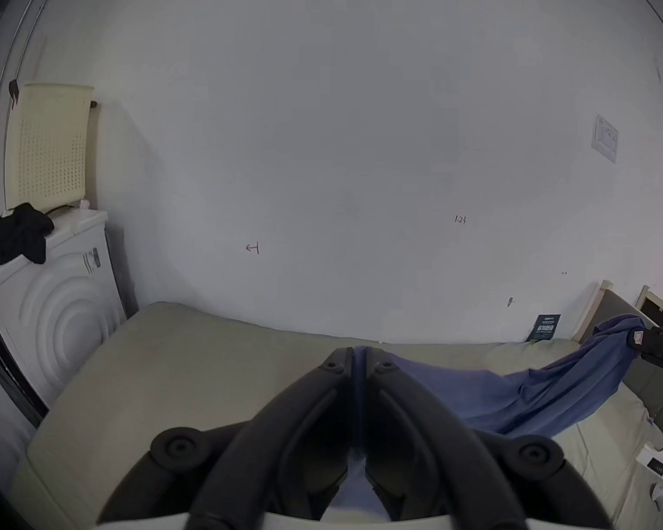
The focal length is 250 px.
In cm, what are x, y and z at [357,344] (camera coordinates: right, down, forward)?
(8.7, 27.9, 83.2)

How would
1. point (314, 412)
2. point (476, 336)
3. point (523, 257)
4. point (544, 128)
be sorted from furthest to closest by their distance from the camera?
point (476, 336), point (523, 257), point (544, 128), point (314, 412)

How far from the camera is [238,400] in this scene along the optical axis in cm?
54.6

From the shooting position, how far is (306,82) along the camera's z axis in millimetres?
563

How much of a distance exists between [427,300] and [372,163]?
0.490 metres

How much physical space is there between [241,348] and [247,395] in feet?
0.598

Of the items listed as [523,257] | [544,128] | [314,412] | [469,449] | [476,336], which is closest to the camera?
[469,449]

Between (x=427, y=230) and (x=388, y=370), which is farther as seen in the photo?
(x=427, y=230)

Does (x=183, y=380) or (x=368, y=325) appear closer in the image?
(x=183, y=380)

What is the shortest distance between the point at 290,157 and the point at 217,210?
0.977ft

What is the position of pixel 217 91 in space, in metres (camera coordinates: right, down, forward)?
(-0.368, -0.515, 0.581)

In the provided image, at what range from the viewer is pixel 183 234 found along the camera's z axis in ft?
2.574

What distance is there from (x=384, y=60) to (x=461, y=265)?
0.684 meters

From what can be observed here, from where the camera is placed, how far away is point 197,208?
74.0cm

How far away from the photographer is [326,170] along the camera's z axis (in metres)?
0.664

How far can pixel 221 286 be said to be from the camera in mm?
848

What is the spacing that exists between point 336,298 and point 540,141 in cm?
89.2

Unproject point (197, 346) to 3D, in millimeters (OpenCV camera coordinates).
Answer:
(-418, 256, 679)

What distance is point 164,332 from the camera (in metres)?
0.686

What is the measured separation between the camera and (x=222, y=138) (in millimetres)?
644

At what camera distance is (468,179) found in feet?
2.079

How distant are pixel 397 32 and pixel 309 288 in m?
0.850

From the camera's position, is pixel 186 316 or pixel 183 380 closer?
pixel 183 380
